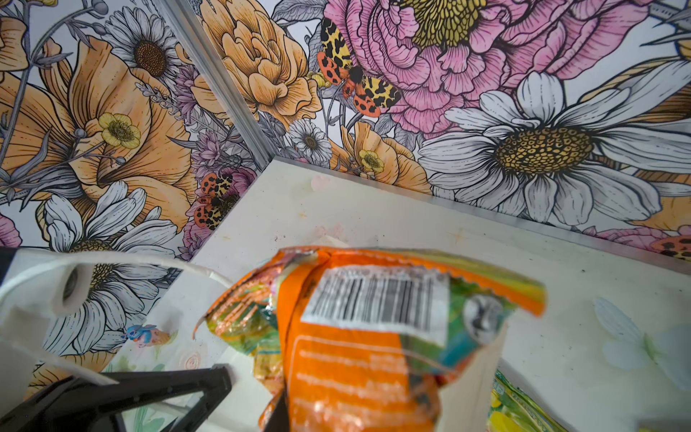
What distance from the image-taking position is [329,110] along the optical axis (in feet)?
1.593

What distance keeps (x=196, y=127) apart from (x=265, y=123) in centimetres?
16.4

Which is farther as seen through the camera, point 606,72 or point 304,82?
point 304,82

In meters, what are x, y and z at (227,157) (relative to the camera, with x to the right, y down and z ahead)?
(-0.300, -0.179, 0.652)

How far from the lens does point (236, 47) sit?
0.485 m

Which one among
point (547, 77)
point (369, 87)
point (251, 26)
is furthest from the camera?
point (251, 26)

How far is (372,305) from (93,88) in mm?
604

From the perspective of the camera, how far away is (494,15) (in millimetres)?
258

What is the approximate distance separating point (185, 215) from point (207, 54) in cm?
34.4

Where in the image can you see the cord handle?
[120,257]

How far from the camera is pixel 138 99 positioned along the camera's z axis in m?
0.466

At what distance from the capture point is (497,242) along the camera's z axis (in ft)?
1.356

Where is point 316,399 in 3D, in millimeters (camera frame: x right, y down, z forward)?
(-5, 38, 59)

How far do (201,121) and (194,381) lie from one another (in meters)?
0.583

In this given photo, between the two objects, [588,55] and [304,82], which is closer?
[588,55]

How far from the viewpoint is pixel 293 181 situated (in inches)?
24.93

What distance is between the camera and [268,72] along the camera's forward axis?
49.2cm

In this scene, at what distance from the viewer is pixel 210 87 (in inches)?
22.30
